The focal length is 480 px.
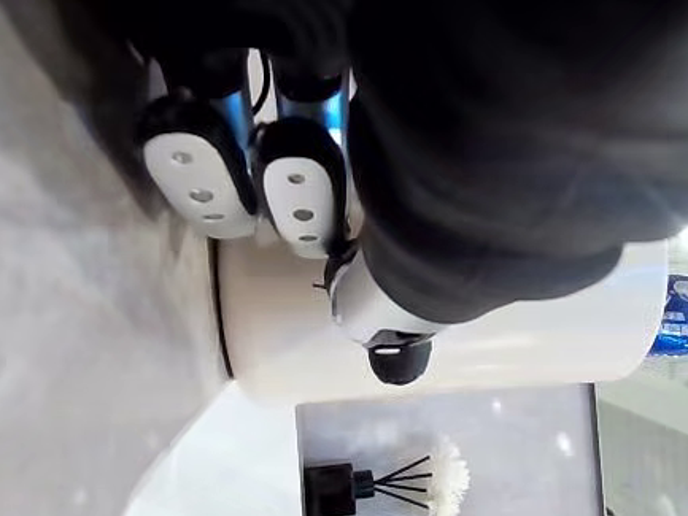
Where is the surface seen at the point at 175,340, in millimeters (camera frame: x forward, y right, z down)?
(134, -45, 23)

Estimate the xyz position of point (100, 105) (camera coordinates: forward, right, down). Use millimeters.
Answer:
(98, -47, -30)

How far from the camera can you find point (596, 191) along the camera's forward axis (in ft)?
0.191

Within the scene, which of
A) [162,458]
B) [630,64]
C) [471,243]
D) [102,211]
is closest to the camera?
[630,64]

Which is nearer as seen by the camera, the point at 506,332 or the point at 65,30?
the point at 65,30

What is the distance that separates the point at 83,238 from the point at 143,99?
0.034 meters

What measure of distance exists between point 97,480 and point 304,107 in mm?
88

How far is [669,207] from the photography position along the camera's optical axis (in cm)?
6.1

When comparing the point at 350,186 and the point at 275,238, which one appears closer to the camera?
the point at 350,186

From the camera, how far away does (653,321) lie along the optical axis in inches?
6.13

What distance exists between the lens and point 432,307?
88 mm

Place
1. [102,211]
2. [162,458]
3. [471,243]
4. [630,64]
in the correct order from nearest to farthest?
[630,64] → [471,243] → [102,211] → [162,458]

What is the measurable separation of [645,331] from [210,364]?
146 millimetres

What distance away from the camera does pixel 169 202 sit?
12.2 cm

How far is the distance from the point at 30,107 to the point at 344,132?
54 mm

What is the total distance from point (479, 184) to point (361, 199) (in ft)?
0.065

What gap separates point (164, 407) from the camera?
0.132 meters

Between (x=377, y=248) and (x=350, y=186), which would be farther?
(x=350, y=186)

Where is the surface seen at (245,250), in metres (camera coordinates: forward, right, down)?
(0.164, -0.033, -0.002)

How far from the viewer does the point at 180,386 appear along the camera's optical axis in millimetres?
142

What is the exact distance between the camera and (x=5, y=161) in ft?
0.253

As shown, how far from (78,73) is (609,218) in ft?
0.311

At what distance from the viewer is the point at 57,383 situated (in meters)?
0.092
